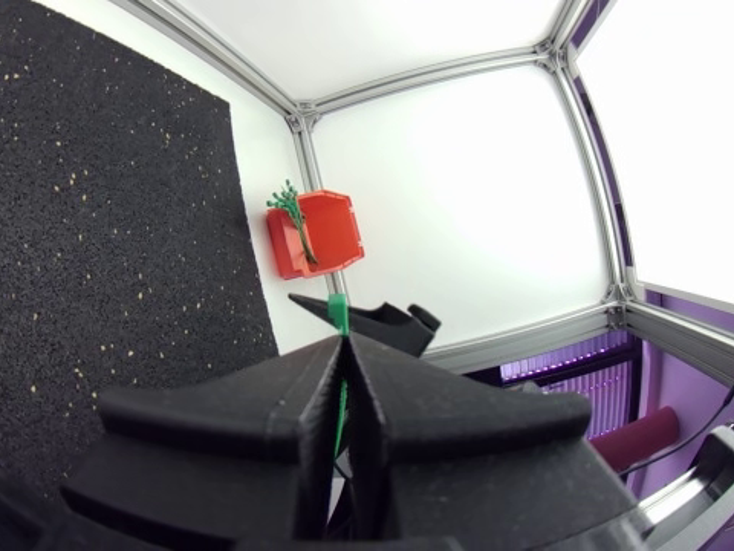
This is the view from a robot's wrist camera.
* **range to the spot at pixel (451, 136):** 828 mm
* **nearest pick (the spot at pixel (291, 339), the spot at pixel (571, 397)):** the spot at pixel (571, 397)
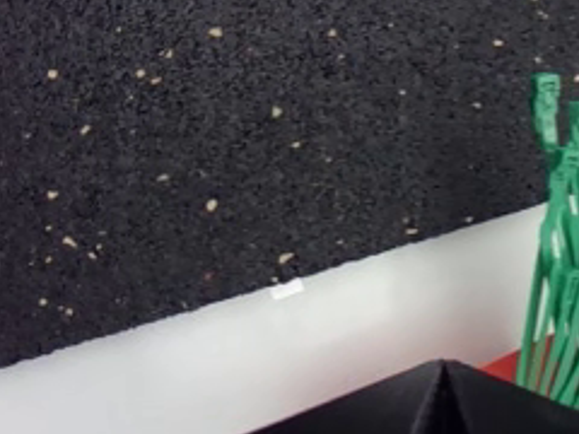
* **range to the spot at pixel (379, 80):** 234 mm
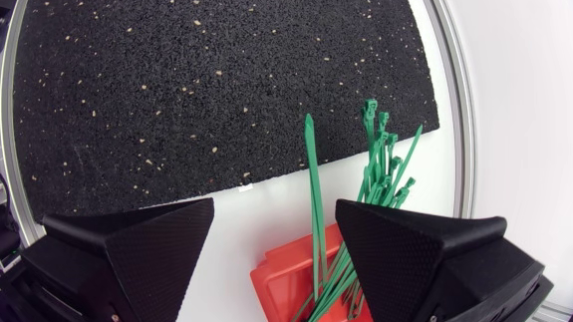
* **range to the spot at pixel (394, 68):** 262 mm
